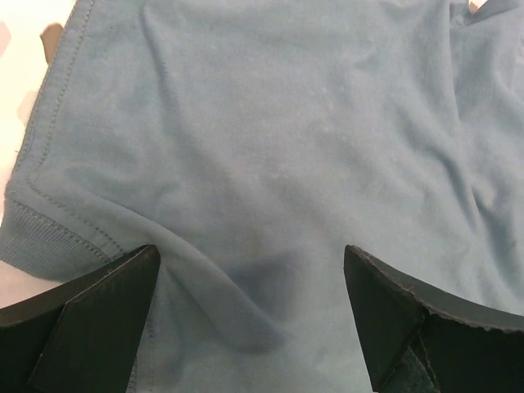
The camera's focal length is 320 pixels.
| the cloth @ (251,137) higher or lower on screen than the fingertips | higher |
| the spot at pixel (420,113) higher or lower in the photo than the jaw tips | higher |
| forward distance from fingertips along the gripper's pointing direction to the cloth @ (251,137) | 6.0 cm |
